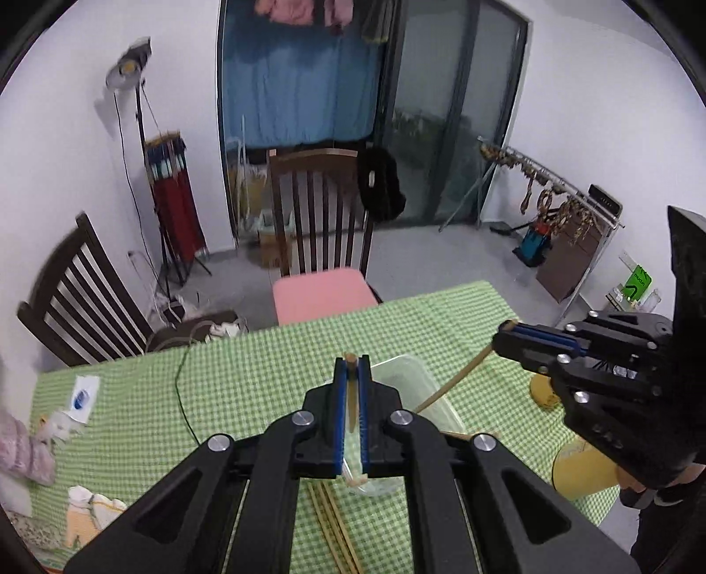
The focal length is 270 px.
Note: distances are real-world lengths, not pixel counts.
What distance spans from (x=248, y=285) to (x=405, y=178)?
147.4cm

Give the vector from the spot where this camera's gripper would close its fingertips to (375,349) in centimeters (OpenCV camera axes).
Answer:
(5.4, 7.3, 43.7)

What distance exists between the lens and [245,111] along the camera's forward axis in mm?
2097

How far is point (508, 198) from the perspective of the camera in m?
2.359

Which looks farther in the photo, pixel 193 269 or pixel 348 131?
pixel 348 131

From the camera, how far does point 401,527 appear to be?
1.049ft

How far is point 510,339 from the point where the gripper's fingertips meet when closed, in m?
0.110

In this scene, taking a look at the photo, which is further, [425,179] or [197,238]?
[425,179]

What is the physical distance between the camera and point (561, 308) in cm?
181.6

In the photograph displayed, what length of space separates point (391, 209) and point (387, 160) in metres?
0.197

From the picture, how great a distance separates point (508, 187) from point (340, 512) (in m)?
2.917

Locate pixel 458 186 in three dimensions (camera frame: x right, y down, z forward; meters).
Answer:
(1.007, -1.040, 2.226)

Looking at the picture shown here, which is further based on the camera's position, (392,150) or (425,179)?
(425,179)

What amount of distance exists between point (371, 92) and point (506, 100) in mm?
1375

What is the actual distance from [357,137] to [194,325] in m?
2.647

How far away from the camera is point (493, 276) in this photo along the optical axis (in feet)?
6.584

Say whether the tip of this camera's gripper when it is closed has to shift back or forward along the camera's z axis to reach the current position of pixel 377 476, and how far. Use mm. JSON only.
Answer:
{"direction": "back", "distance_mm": 60}

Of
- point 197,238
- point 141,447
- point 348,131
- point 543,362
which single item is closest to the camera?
point 543,362

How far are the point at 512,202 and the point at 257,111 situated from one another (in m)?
2.801

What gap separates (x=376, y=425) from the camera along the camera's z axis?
8.2cm

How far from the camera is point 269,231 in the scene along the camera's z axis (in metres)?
1.628

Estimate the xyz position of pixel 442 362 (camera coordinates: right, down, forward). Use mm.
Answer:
(201, 138, 555)

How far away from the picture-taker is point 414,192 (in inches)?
85.10

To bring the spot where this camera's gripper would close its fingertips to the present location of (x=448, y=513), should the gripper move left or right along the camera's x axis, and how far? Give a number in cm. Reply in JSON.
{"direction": "right", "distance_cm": 2.3}

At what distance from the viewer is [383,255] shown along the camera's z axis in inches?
79.57

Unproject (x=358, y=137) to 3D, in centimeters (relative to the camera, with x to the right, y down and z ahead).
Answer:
(8.7, -177.6, 262.0)

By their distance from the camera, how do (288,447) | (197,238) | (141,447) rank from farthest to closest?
1. (197,238)
2. (141,447)
3. (288,447)
